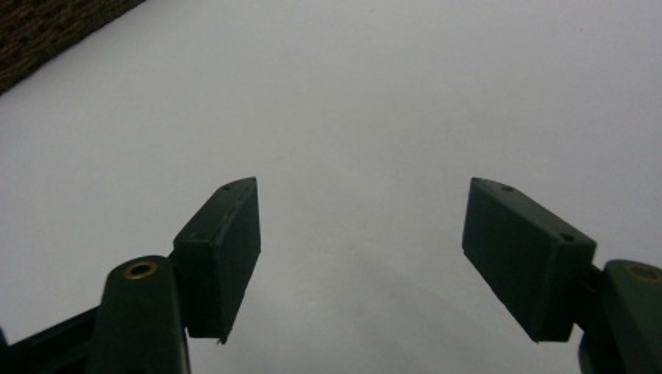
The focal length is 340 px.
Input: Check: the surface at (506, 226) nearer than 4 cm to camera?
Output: no
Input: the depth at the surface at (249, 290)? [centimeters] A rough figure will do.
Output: about 17 cm
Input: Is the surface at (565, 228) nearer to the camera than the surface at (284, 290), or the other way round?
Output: the surface at (565, 228)
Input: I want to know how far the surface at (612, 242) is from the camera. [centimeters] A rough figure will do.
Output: about 15 cm
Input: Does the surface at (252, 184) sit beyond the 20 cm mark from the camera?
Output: no
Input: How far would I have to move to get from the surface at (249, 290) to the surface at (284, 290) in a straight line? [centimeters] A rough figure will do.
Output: about 2 cm
